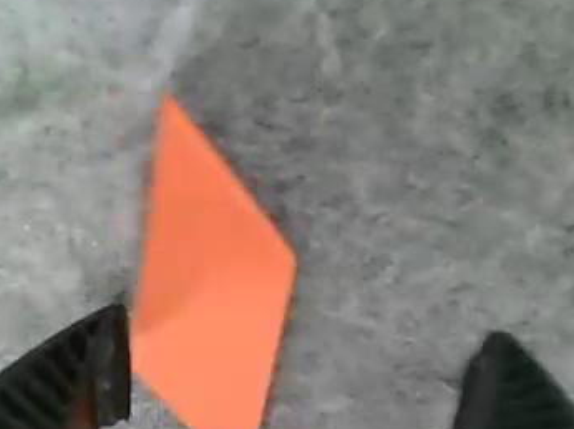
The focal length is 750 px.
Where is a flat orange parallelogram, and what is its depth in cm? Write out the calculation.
Location: (213, 307)
Edge pixels: (140, 278), (288, 298)
Size in pixels = √((288 - 140)² + (298 - 278)²) = 149 px
Real size ≈ 2.7 cm
Depth = focal length · real size / size in pixels = 750 · 2.7 / 149 = 13.6 cm
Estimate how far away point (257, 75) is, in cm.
12.4
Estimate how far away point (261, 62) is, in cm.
12.3
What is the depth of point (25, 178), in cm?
13.1
